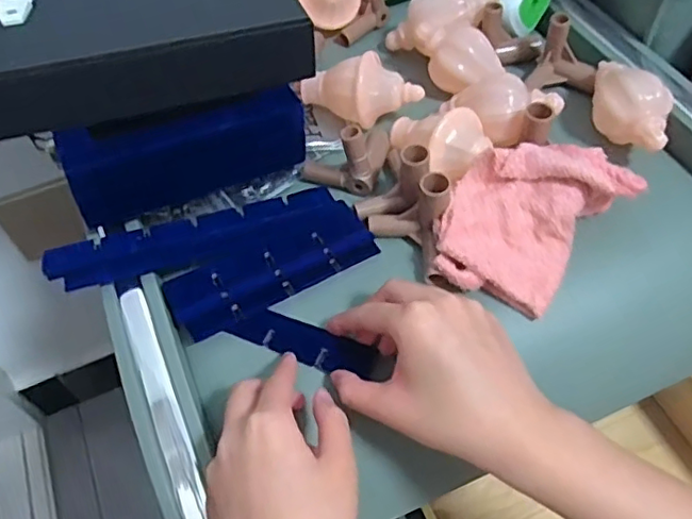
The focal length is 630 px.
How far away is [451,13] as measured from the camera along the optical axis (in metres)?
0.506

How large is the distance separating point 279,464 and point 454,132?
24.5cm

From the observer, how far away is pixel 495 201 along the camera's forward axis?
40.3 centimetres

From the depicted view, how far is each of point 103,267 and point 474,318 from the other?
22.6 cm

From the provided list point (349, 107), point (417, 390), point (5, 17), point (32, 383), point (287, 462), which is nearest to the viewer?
point (287, 462)

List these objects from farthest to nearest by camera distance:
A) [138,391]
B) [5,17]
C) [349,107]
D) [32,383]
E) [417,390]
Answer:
[32,383] > [349,107] > [5,17] > [138,391] > [417,390]

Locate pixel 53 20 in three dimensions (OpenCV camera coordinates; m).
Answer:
(-0.183, -0.149, 0.392)

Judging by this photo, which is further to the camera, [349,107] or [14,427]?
[14,427]

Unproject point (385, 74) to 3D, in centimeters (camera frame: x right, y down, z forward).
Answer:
(2.9, -13.6, 46.0)

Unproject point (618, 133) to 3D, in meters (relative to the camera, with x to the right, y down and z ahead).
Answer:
(0.191, -0.089, 0.440)

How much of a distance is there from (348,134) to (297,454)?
0.219 m

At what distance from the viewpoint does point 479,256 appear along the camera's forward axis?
38.5cm

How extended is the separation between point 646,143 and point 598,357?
18.4 cm

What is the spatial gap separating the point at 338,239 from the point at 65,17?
22.1 cm

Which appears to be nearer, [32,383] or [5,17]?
[5,17]

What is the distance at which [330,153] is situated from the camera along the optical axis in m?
0.470

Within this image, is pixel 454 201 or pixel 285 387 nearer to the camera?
pixel 285 387

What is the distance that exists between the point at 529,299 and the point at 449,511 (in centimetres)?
21.4

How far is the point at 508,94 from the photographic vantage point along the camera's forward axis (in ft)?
1.438

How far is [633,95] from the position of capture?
0.431 meters

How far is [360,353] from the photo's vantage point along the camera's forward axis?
377 mm

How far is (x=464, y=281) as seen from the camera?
386 millimetres

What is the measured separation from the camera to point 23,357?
783 mm
